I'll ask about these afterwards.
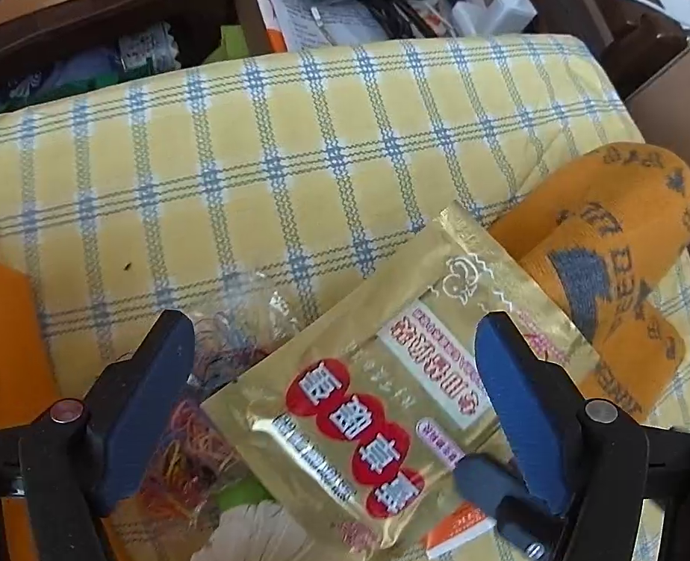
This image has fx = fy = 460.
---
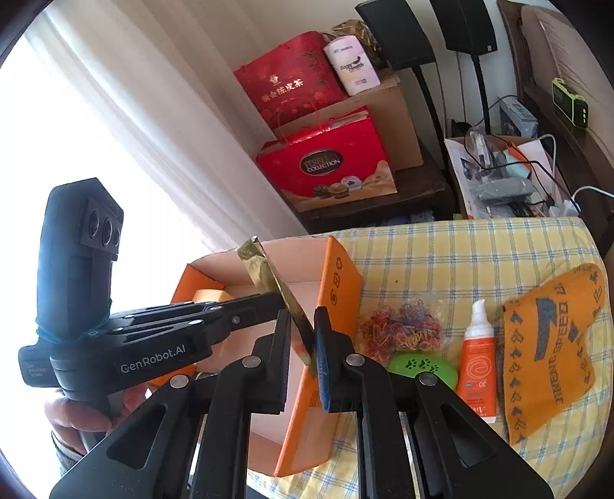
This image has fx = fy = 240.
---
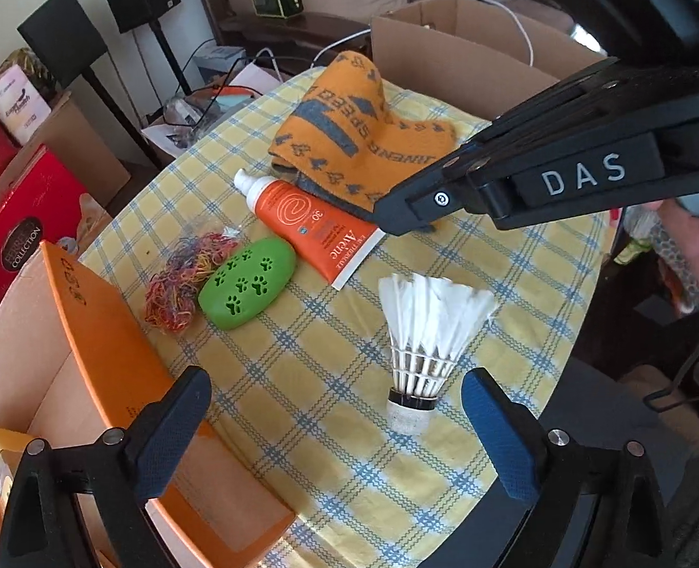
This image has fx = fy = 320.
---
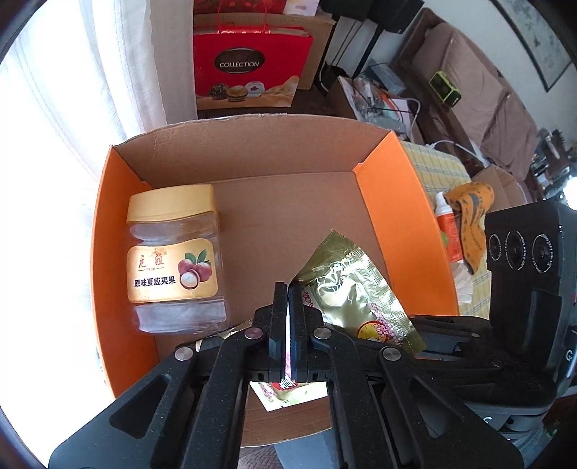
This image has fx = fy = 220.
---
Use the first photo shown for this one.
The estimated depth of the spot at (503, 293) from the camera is 6.6 in.
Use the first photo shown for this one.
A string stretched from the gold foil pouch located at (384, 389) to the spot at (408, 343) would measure 0.7 in.
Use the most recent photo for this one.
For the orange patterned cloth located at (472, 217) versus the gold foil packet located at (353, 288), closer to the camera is the gold foil packet.
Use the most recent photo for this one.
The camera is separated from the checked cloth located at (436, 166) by 14.6 in.
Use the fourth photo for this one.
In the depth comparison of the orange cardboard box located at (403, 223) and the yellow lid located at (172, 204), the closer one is the yellow lid.
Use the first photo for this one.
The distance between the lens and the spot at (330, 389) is 6.2 in.
